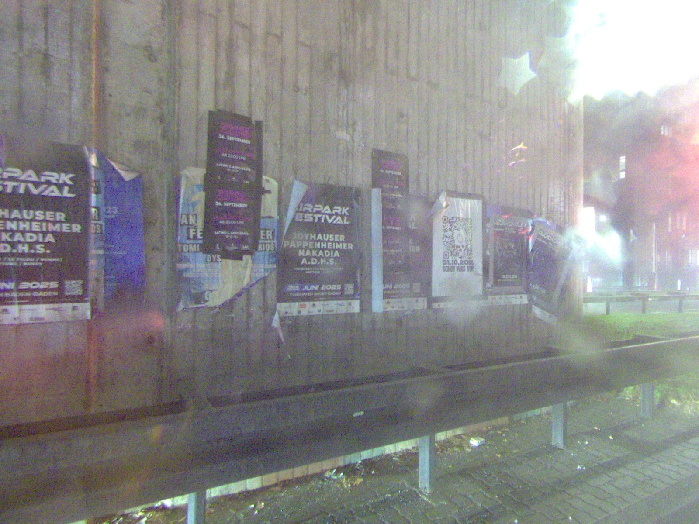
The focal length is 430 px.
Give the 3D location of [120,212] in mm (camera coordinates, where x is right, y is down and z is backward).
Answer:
(-1217, -251, -2367)

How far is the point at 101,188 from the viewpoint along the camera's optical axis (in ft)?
7.62

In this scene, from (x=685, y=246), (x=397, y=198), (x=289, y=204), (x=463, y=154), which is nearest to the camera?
(x=289, y=204)

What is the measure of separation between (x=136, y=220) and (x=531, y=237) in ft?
10.2

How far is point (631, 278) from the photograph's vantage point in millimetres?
41080

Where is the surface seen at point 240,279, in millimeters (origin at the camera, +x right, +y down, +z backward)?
(-650, 100, -2610)

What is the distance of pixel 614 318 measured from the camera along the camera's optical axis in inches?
403

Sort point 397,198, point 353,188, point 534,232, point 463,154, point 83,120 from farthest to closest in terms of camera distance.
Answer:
point 534,232, point 463,154, point 397,198, point 353,188, point 83,120

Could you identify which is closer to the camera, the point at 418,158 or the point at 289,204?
the point at 289,204

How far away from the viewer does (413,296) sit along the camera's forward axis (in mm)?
3240

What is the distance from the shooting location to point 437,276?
11.1 ft

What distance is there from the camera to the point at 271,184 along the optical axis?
8.86ft

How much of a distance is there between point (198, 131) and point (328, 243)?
3.33 ft

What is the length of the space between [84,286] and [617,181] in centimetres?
4978

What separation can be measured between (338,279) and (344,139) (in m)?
0.92

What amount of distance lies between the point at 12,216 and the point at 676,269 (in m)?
57.4

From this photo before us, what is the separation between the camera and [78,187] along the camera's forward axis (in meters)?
2.24

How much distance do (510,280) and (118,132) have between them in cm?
315

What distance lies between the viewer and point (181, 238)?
2.44m

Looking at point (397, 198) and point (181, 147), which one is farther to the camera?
point (397, 198)

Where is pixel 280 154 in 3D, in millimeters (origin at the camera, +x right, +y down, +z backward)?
(-428, -648, -2736)

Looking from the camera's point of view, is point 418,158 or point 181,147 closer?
point 181,147

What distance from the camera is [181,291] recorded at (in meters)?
2.42
